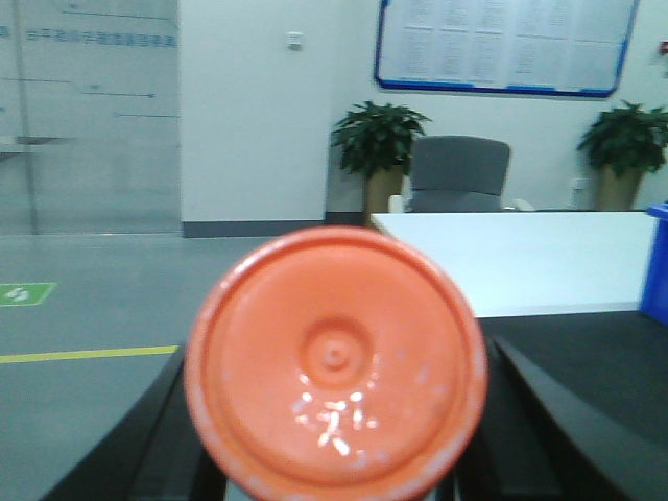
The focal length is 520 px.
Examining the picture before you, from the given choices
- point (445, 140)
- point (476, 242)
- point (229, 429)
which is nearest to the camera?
point (229, 429)

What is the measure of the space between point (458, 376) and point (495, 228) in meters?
1.308

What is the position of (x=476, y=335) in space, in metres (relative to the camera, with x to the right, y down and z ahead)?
(0.024, 0.017, 0.086)

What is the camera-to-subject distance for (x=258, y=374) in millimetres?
84

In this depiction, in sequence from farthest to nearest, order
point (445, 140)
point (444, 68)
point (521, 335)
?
1. point (444, 68)
2. point (445, 140)
3. point (521, 335)

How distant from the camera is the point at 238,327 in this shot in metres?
0.088

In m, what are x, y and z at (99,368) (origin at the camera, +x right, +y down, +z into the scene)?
(-0.955, 0.565, 2.134)

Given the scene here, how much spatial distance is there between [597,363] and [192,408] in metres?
0.797

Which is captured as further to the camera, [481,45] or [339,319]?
[481,45]

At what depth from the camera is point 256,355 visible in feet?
0.282

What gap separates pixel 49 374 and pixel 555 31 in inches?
151.96

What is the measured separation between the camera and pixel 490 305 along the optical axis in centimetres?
91.1

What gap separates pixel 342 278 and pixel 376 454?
30 mm

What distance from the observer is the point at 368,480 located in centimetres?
7.4

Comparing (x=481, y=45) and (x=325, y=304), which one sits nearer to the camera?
(x=325, y=304)

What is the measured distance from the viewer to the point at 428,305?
3.53 inches

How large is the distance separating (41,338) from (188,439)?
2614 mm

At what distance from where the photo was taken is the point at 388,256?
0.306 feet

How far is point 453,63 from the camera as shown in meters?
3.687

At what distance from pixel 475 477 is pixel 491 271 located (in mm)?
1030

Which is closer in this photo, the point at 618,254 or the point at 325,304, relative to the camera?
the point at 325,304

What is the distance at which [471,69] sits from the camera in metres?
3.729

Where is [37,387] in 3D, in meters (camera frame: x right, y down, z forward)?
(-1.122, 0.595, 1.976)
